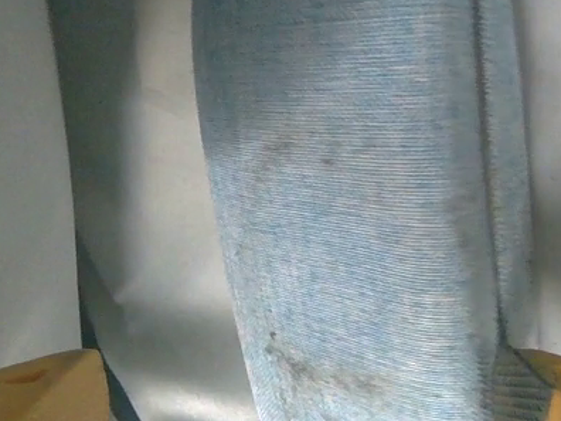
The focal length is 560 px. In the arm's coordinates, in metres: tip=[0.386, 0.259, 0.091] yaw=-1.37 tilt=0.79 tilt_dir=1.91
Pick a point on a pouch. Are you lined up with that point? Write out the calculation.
Pouch: pixel (359, 192)
Going straight down, the gripper lands at: (350, 335)
Error right in the image: about -0.005 m
Error up in the image: about 0.025 m
Image right, in the arm's axes = (cos(yaw), sin(yaw)) = (cos(-1.37), sin(-1.37)) = (0.199, -0.980)
Image up, in the arm's axes = (-sin(yaw), cos(yaw)) = (0.980, 0.199)
Move = error right * image right + error up * image up = -0.005 * (0.199, -0.980) + 0.025 * (0.980, 0.199) = (0.024, 0.010) m
New position = tip + move = (0.386, 0.259) + (0.024, 0.010) = (0.410, 0.269) m
Distance to move = sqrt(0.024^2 + 0.010^2) = 0.026 m
Lined up (within 0.02 m)? 0.026 >= 0.02, so no
